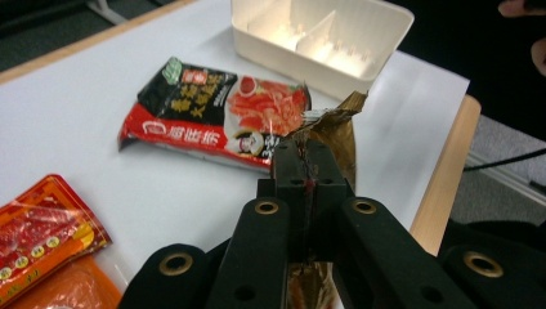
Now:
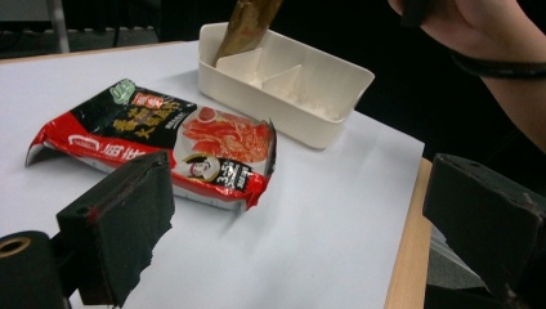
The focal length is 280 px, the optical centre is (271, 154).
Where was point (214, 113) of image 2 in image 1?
[253, 84]
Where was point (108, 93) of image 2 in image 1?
[161, 76]
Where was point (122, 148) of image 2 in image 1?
[184, 129]
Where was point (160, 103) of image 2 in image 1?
[205, 78]
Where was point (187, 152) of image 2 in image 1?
[235, 128]
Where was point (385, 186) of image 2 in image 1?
[419, 135]
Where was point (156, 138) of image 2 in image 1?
[208, 116]
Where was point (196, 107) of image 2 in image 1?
[236, 78]
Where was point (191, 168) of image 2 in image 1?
[240, 143]
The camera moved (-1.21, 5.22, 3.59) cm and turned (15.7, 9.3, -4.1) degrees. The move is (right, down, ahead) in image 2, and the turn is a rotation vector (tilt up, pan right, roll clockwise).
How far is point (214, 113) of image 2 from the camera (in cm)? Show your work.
Match in image 1: (253, 84)
Lens distortion: small
Corrected for the turn = (253, 84) rotated by (-15.7, -9.3, 4.1) degrees = (210, 159)
Disparity in y = 159 - 113 = 46 px
Pixels from centre = 159 - 154 = 5 px
Depth = (focal length * move down - pixels from centre * move ahead) / disparity = (280 * 5.22 - 5 * 3.59) / 46 = (1461.6 - 17.95) / 46 = 1443.65 / 46 = 31.4 cm
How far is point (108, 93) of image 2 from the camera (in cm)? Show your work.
Match in image 1: (161, 76)
Lens distortion: small
Corrected for the turn = (161, 76) rotated by (-15.7, -9.3, 4.1) degrees = (114, 142)
Disparity in y = 142 - 93 = 49 px
Pixels from centre = 142 - 154 = -12 px
Depth = (focal length * move down - pixels from centre * move ahead) / disparity = (280 * 5.22 - (-12) * 3.59) / 49 = (1461.6 - (-43.08)) / 49 = 1504.68 / 49 = 30.7 cm
